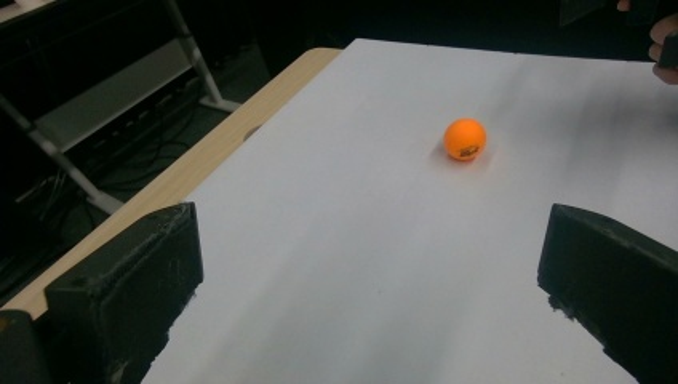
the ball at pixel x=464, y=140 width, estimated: 3.9 cm
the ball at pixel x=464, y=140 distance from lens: 32.2 cm
